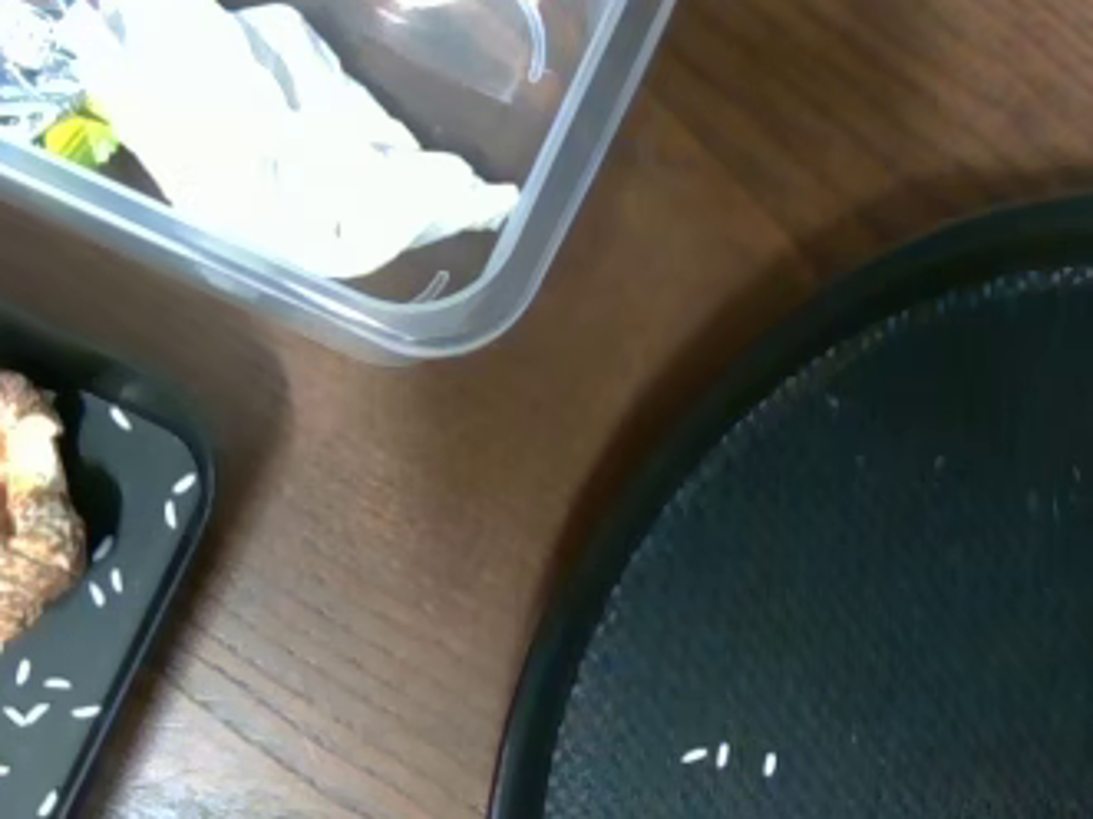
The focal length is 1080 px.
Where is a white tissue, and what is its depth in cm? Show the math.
Position in the image: (292, 170)
Edges: (198, 226), (334, 56)
Apparent span = sqrt((334 - 198)**2 + (226 - 56)**2) = 218 px
Actual span ~ 5.1 cm
Depth = focal length * actual span / apparent span = 1080 * 5.1 / 218 = 25.3 cm
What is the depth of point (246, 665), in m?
0.268
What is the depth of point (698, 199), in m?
0.283
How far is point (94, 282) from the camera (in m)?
0.263
